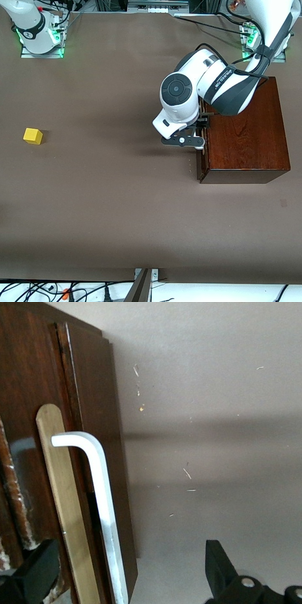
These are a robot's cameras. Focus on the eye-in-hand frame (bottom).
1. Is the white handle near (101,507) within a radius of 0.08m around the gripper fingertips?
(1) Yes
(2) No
1
